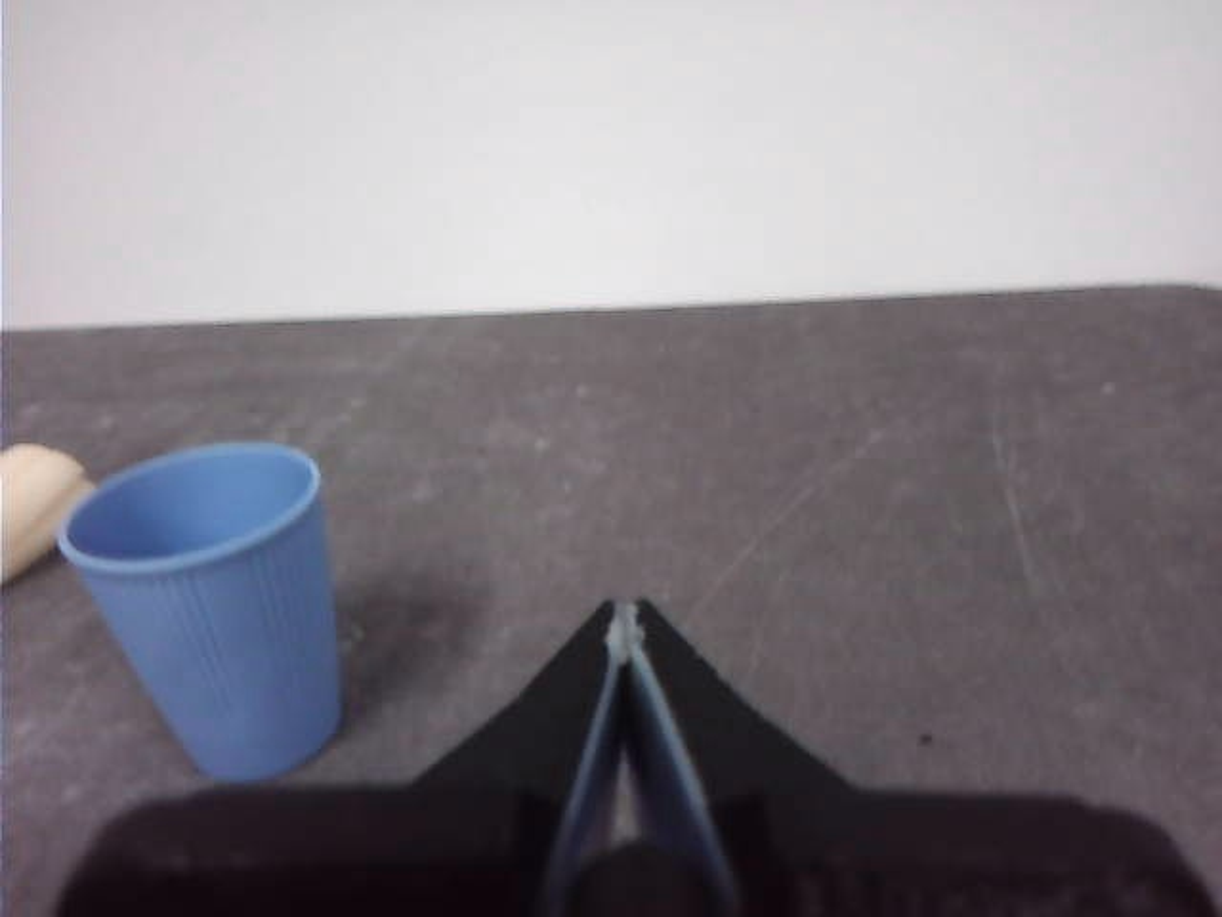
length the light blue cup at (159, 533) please roughly 4.8 inches
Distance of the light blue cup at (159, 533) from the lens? roughly 12.8 inches
